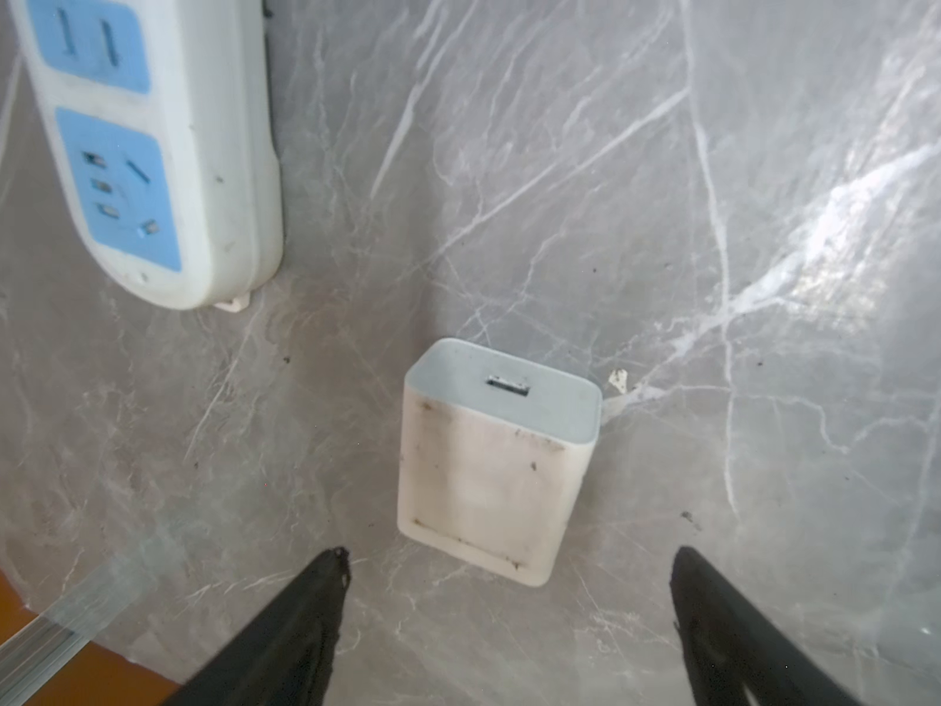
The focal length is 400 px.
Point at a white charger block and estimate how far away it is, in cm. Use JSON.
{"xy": [500, 422], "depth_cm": 10.0}
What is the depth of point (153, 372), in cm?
18.3
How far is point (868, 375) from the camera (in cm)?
10.1
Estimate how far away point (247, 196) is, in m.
0.113
